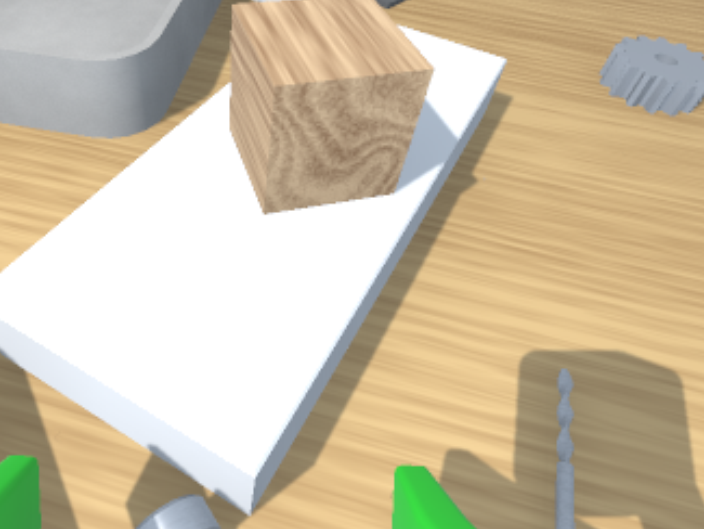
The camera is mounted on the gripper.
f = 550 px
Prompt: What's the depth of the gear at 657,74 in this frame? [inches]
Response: 11.0 inches

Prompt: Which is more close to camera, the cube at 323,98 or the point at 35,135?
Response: the cube at 323,98

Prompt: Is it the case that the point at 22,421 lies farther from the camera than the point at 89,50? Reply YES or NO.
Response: NO

